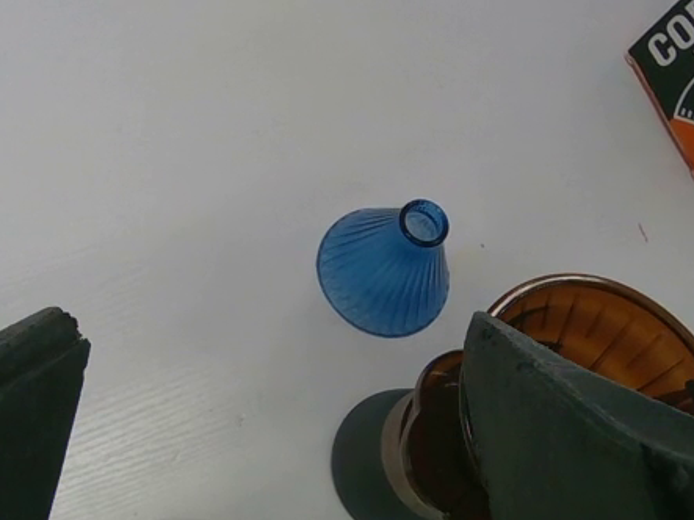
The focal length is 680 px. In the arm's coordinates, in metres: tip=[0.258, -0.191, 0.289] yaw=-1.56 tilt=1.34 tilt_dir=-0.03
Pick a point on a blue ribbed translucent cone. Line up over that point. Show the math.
Blue ribbed translucent cone: at (381, 262)
Where the gripper would land: (197, 473)
Offset right in the image ≈ 0.102 m
Offset up in the image ≈ 0.123 m
Image right, in the arm's axes = (cos(yaw), sin(yaw)) = (cos(-1.56), sin(-1.56)) = (0.011, -1.000)
Image up, in the arm's axes = (-sin(yaw), cos(yaw)) = (1.000, 0.011)
Move = offset right × image right + offset up × image up = 0.102 × (0.011, -1.000) + 0.123 × (1.000, 0.011) = (0.124, -0.101) m
Goal = tip + move = (0.258, -0.191) + (0.124, -0.101) = (0.382, -0.292) m
Length of the move = √(0.124² + (-0.101)²) = 0.160 m
Lined up before moving (within 0.02 m)? 0.160 ≥ 0.02, so no
